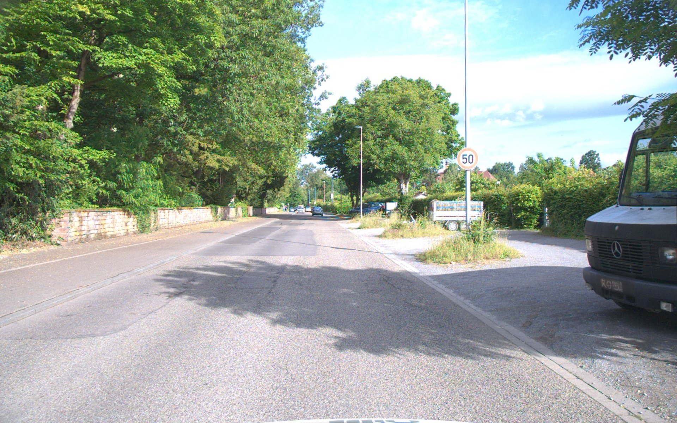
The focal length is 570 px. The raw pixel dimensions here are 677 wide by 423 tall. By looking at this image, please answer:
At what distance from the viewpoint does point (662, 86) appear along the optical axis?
540 centimetres

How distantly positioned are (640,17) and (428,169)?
62255 mm

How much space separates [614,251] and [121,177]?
26.7 metres

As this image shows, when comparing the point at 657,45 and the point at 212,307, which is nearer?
the point at 657,45

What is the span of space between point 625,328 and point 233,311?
15.1ft

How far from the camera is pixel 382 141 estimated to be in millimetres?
53748

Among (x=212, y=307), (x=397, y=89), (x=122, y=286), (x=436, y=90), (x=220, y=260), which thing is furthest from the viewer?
(x=436, y=90)

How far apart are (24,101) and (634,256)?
1156cm

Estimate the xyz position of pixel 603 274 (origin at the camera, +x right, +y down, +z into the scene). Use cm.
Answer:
(322, 79, 706)

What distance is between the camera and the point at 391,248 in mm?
18912

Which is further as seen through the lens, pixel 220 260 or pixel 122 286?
pixel 220 260

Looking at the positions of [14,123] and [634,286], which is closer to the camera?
[634,286]

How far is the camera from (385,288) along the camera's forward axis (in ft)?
31.2

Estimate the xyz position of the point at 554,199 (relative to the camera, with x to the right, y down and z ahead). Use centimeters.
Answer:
(833, -32, 2249)

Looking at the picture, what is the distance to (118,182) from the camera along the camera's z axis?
2890cm

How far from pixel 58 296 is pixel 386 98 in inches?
1876

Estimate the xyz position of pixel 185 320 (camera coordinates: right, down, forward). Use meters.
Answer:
(-1.85, 1.25, 6.65)

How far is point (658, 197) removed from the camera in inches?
261

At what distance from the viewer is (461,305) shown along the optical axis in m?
7.96

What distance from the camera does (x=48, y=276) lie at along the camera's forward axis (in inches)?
376

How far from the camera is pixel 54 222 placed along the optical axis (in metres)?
19.5

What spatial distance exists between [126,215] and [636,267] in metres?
23.9

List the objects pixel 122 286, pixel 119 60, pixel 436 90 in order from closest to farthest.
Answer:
pixel 122 286 < pixel 119 60 < pixel 436 90
